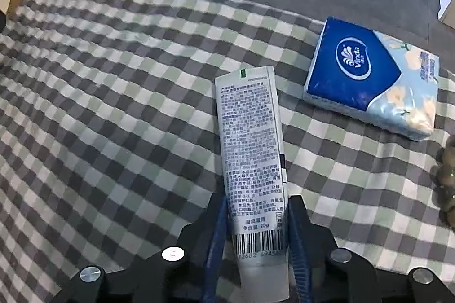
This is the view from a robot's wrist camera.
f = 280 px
Can I get the width of the white toothpaste tube at [247, 106]? Use a full sentence.
The span of the white toothpaste tube at [247, 106] from edge to edge is 2.7 centimeters.
How distant is the blue tissue pack at [367, 75] from the white toothpaste tube at [247, 106]? Use a full sentence.
The segment joining the white toothpaste tube at [247, 106] and the blue tissue pack at [367, 75] has a length of 6.4 centimeters.
Depth of the white toothpaste tube at [247, 106] from the viewer? Use a full sentence.
Seen from the camera, the white toothpaste tube at [247, 106] lies at a depth of 13.8 centimeters.
